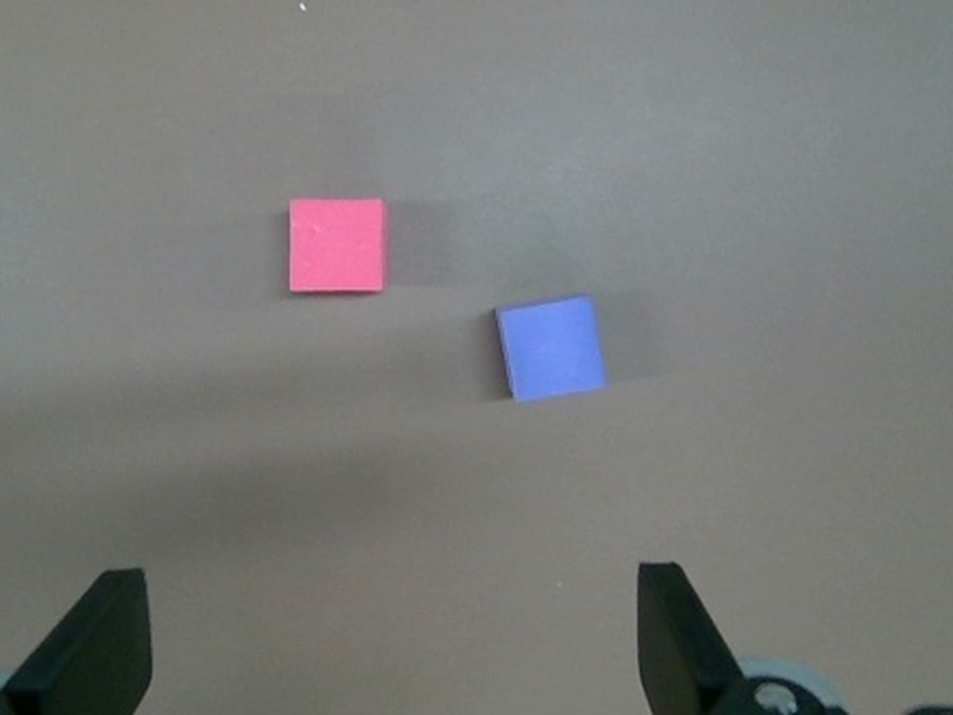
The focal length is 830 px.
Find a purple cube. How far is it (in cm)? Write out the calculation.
Location: (548, 348)
Edges: (505, 356), (600, 340)
Apparent size = √((600 − 505)² + (356 − 340)²) = 96 px
Physical size ≈ 6.2 cm
Depth = focal length × physical size / apparent size = 830 × 6.2 / 96 = 53.6 cm
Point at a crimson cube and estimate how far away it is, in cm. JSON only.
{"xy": [340, 243], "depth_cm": 53.4}
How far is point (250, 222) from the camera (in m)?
0.591
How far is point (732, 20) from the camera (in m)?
0.590
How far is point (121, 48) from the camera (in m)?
0.588
